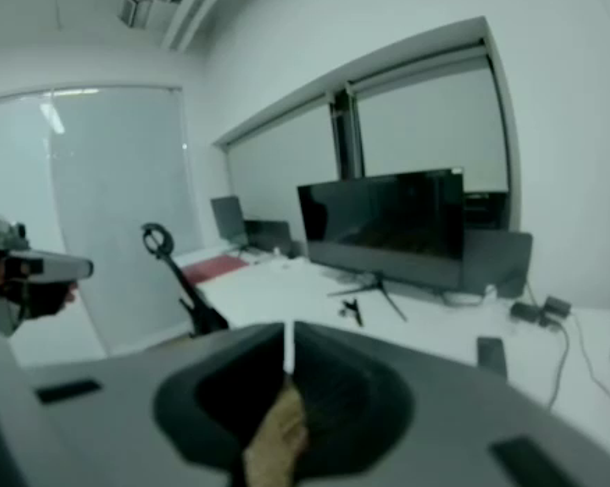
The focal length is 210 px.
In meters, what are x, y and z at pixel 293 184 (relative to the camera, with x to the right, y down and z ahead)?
(-0.081, -0.417, 1.437)

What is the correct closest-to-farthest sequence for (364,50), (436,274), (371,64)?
(436,274) < (364,50) < (371,64)

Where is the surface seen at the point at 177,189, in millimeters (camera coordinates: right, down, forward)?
(-1198, -491, 1725)

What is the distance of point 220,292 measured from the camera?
1.001m

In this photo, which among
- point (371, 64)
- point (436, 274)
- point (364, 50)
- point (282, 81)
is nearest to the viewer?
point (436, 274)

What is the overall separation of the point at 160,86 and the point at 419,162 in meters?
2.265

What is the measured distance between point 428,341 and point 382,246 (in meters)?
0.326

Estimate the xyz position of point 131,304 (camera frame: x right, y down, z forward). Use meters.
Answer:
(-1.542, 0.584, 1.521)

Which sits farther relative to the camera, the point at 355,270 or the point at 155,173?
the point at 155,173

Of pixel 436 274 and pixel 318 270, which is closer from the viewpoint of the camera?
pixel 436 274

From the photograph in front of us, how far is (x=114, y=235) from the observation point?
137.7 cm

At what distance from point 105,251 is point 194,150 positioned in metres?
1.236

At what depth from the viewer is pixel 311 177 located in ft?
4.316

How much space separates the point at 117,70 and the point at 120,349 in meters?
2.610

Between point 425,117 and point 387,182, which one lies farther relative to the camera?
point 425,117

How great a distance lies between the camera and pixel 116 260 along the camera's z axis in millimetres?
1406

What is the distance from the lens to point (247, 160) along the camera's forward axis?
1749mm

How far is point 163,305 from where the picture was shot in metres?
1.735

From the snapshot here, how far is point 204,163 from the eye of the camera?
1849mm

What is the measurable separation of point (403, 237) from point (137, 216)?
77.84 inches

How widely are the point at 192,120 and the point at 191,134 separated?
152mm

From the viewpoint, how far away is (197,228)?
1908mm

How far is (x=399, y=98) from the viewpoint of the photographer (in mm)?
857
